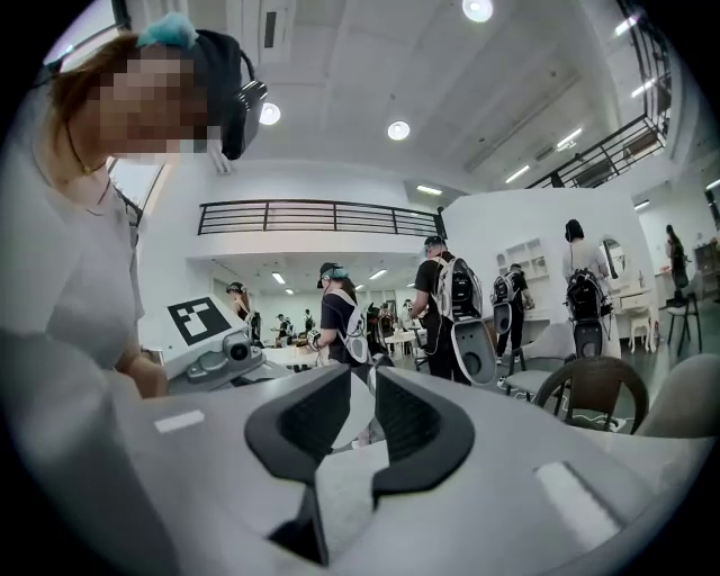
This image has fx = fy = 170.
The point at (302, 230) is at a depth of 3354 mm.
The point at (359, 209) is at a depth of 3930 mm.
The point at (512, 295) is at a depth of 2080 mm.
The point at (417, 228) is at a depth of 4444 mm.
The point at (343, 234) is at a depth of 3490 mm.
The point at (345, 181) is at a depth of 3990 mm.
